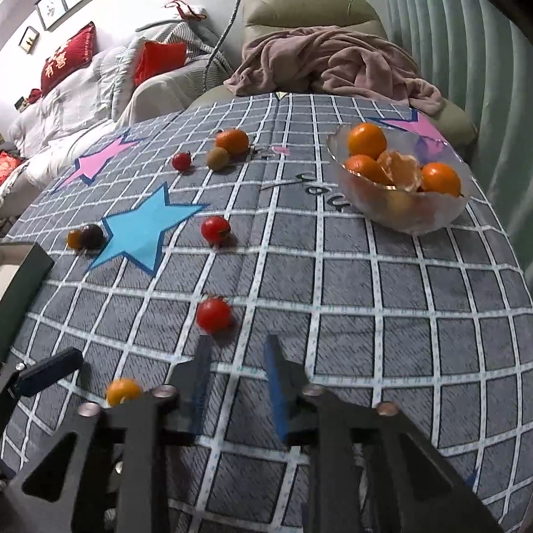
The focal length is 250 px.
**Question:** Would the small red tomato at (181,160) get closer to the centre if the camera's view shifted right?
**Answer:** no

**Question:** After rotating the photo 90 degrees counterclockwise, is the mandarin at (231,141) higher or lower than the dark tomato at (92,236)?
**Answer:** higher

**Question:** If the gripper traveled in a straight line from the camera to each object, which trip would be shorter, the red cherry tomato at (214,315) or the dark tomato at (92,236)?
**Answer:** the red cherry tomato

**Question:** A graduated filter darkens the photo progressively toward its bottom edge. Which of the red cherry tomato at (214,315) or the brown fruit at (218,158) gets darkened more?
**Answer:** the red cherry tomato

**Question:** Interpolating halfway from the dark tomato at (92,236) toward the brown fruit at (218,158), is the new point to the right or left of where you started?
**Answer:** right

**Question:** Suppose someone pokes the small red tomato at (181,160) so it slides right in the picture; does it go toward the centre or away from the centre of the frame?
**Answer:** toward the centre

